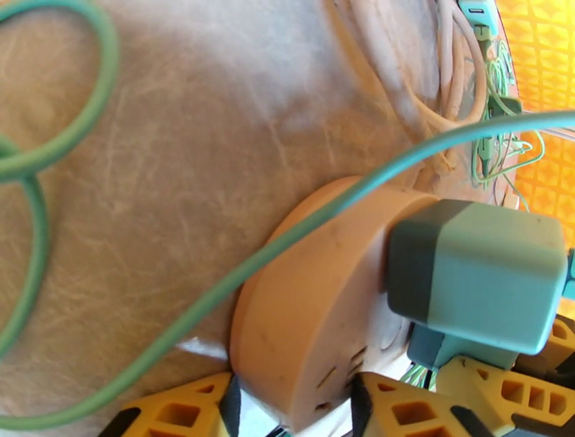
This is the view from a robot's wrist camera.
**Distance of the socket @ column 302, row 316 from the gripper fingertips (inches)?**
The fingertips are 1.3 inches from the socket @ column 302, row 316.

